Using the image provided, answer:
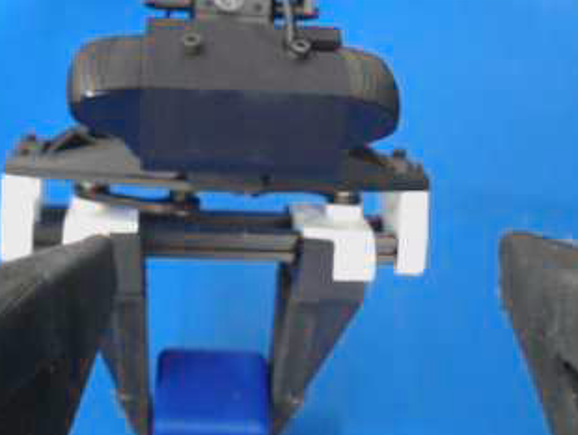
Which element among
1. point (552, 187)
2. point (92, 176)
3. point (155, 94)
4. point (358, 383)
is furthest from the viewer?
point (552, 187)

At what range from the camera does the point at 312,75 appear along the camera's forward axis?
325mm

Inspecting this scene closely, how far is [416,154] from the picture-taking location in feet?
2.012

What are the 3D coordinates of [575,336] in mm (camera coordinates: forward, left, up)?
(128, -30, -13)

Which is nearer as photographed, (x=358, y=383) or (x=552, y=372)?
(x=552, y=372)

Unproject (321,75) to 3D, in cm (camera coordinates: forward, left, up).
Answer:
(32.5, -0.9, 3.8)

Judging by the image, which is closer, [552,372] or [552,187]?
[552,372]

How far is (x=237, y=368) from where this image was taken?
0.437m

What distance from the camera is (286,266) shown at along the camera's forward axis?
397 millimetres

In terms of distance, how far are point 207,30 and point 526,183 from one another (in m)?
0.310

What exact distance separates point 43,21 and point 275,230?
0.337m

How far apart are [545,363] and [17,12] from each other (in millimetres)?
575

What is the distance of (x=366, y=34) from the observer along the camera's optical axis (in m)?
0.688

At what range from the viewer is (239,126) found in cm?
32.5

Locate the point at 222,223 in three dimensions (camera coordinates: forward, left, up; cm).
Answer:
(37.6, 2.0, -0.2)

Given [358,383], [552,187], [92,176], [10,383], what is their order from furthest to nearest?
[552,187], [358,383], [92,176], [10,383]

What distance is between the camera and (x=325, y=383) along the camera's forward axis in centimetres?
49.5

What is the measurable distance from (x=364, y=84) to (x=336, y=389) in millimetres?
196

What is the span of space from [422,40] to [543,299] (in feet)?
1.847

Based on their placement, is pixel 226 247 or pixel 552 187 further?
pixel 552 187

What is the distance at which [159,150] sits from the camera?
32.8 centimetres

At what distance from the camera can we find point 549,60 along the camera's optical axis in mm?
685

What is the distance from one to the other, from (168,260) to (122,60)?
0.728 ft
